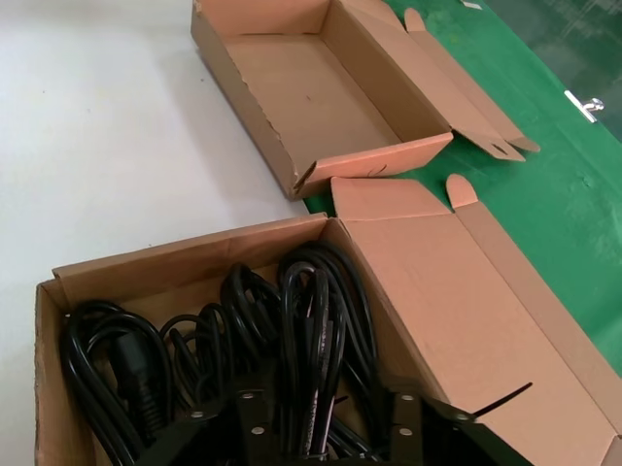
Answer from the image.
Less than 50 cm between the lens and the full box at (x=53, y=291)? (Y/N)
Y
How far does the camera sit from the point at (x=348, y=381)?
25.3 cm
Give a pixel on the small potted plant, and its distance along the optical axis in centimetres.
small potted plant not visible
